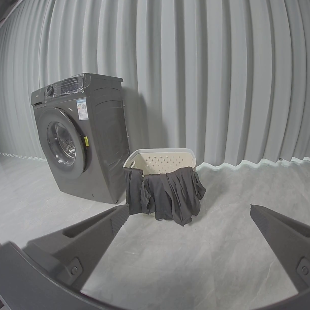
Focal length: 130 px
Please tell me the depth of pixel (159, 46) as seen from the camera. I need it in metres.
0.908
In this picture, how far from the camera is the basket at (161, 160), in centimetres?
90.5
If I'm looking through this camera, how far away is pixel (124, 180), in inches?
41.6
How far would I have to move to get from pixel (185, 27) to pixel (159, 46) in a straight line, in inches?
10.9
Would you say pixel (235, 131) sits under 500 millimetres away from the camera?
No.
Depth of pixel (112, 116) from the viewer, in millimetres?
878
